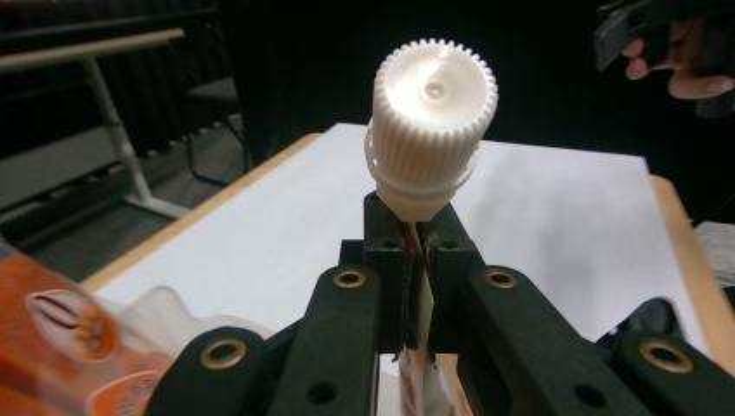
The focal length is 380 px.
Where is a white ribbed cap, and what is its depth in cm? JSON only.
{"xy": [434, 113], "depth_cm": 7.1}
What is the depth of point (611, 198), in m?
0.456
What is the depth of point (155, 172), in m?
2.053
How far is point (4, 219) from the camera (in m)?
1.699
